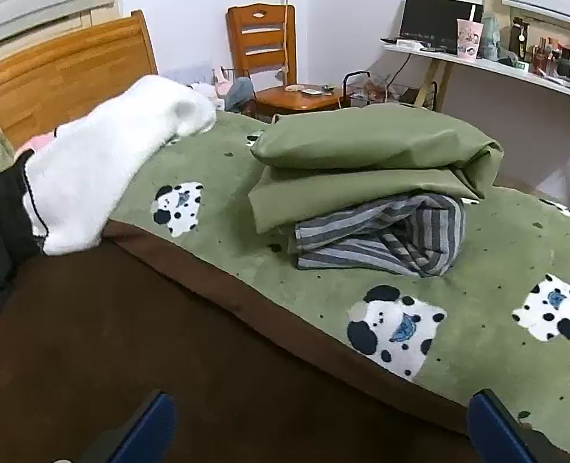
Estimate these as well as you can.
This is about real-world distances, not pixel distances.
point column 255, row 103 distance from point column 181, row 12 - 56cm
closer: point column 255, row 103 or point column 181, row 12 - Point column 181, row 12
camera-nearest of point column 489, row 28 and point column 123, row 183 - Point column 123, row 183
direct distance point column 271, row 334–point column 489, row 28 - 147cm
point column 564, row 175 depth (from camera) - 129cm
camera-to-point column 219, row 122 distance - 79cm
estimated depth of point column 271, row 334 - 42cm
3D distance between point column 219, row 122 and point column 123, row 183 - 27cm
